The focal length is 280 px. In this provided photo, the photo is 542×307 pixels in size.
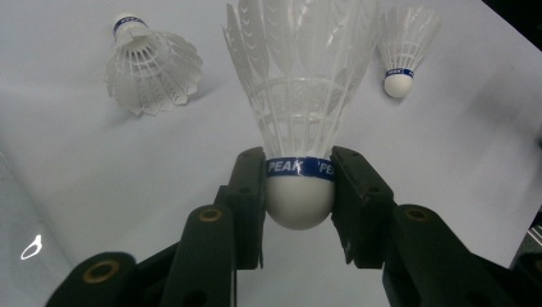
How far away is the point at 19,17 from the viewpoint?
206 mm

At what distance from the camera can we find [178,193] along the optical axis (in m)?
0.19

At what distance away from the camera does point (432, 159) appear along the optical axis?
0.26 metres

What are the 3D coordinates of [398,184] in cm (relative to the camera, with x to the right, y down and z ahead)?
(11.0, 2.7, 23.7)

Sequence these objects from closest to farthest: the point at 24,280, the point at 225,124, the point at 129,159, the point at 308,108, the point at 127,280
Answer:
the point at 127,280 < the point at 308,108 < the point at 24,280 < the point at 129,159 < the point at 225,124

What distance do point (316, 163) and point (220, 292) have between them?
0.141 ft

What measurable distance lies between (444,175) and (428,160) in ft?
0.06

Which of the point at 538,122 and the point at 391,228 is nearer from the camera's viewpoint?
the point at 391,228

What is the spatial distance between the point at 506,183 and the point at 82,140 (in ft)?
1.24

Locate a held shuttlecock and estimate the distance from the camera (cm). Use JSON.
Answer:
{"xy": [301, 120], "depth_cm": 7.6}

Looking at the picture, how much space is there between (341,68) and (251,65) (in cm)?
2.6

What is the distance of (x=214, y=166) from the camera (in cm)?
20.0

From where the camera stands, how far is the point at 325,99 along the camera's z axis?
0.249 feet

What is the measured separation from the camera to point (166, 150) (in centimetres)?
19.6

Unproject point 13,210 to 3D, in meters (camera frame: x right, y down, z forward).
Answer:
(-0.146, 0.033, 0.157)

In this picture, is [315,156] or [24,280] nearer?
[315,156]

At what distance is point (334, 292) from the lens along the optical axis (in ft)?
0.61

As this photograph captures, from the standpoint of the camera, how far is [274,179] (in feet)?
0.27
